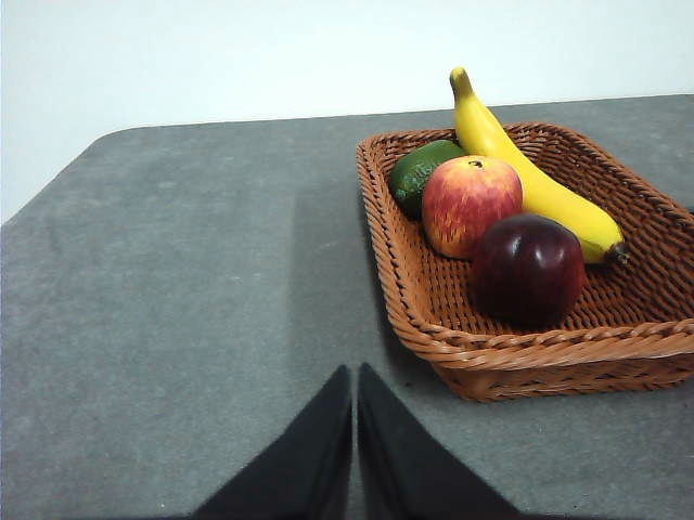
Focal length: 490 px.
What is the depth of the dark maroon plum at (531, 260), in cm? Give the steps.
Actual size ≈ 6.5 cm
Opposite edges: (509, 324), (546, 219)
Size in pixels = √((546 − 509)² + (324 − 219)²) = 111 px
Depth = focal length × actual size ÷ size in pixels = 490 × 6.5 ÷ 111 = 28.7 cm
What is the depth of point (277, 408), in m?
0.263
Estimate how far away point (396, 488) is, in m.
0.072
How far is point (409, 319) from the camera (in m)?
0.228
